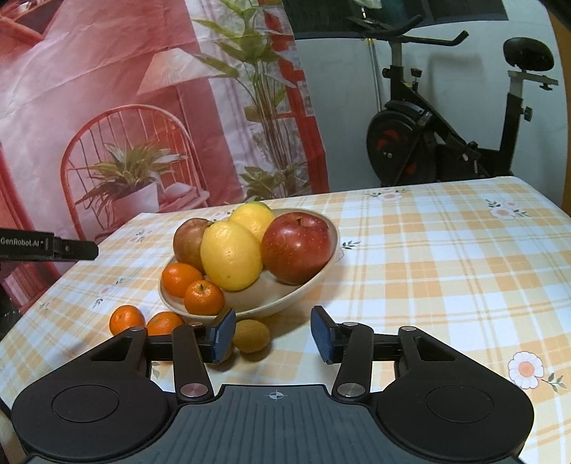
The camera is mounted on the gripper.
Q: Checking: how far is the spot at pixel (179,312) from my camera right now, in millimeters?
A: 211
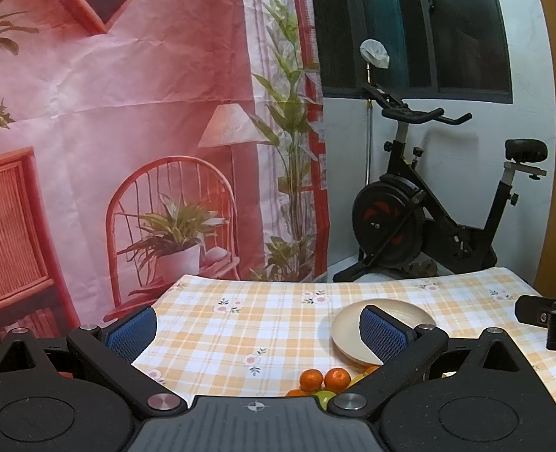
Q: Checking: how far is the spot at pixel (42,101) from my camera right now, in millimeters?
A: 483
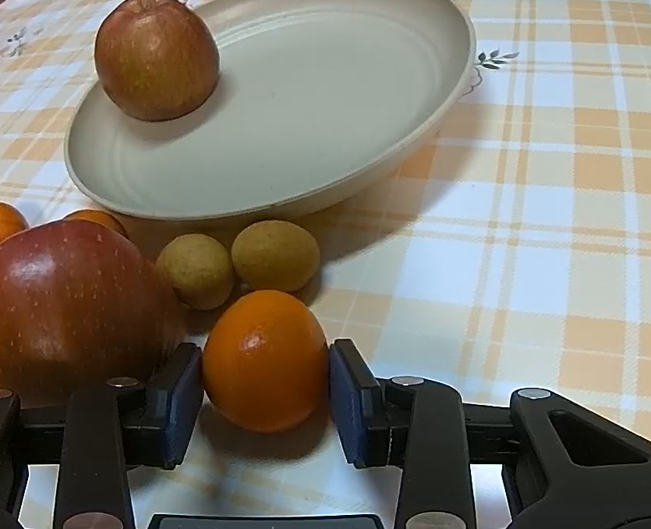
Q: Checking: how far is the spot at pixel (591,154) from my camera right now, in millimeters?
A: 207
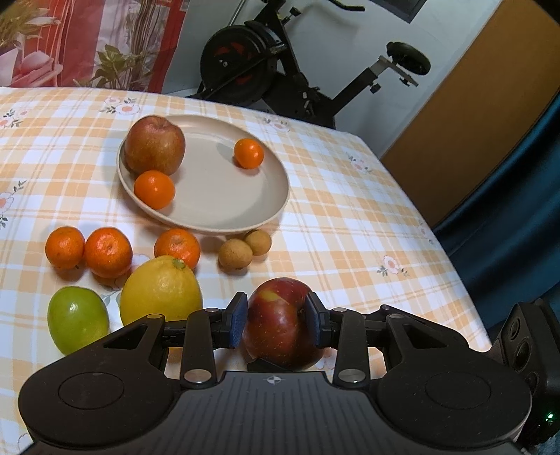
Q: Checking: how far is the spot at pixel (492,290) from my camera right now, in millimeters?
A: 474
